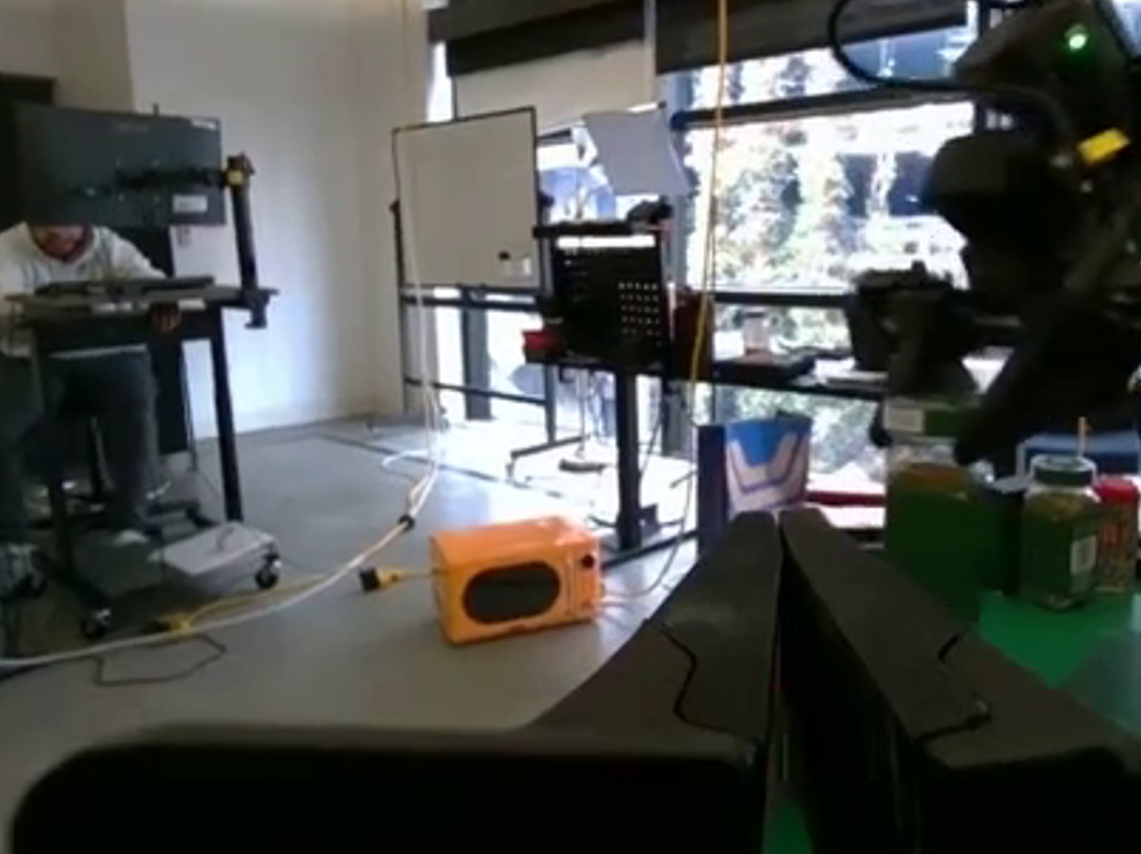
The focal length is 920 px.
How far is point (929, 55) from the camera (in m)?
3.253
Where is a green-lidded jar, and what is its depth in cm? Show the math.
Pixel: (1060, 529)
Endpoints: (1023, 529), (1096, 535)
Span in pixels = sqrt((1096 - 1023)^2 + (535 - 529)^2) = 73 px
True span: about 5.3 cm
Depth = focal length * true span / span in pixels = 920 * 5.3 / 73 = 66.8 cm
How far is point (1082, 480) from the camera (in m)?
0.689
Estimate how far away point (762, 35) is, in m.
3.567
